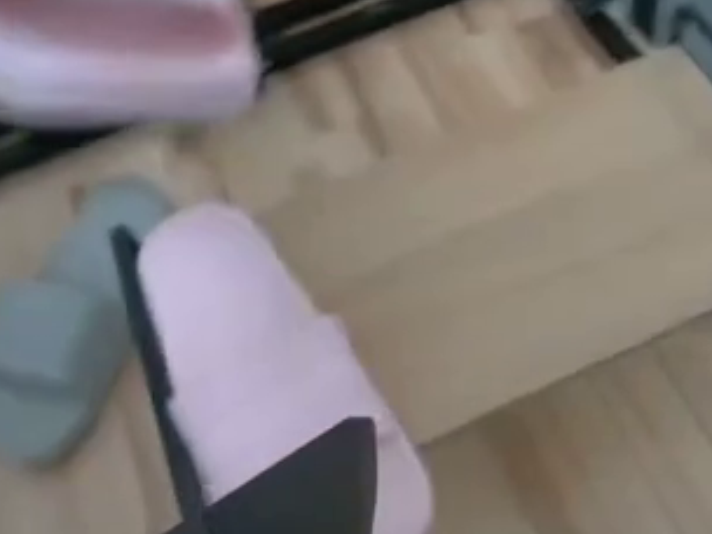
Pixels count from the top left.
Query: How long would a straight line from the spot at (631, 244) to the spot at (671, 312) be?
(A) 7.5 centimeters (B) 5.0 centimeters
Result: (B) 5.0 centimeters
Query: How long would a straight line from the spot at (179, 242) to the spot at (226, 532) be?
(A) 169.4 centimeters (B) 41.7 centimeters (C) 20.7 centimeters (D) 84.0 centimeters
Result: (B) 41.7 centimeters
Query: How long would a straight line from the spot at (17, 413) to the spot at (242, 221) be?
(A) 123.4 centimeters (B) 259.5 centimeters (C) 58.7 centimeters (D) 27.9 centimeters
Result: (D) 27.9 centimeters
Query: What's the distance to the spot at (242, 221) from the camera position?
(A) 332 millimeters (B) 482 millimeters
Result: (B) 482 millimeters
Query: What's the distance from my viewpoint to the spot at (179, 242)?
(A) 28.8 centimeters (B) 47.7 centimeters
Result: (B) 47.7 centimeters
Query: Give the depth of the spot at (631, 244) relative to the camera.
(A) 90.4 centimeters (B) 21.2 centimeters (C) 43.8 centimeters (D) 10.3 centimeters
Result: (C) 43.8 centimeters
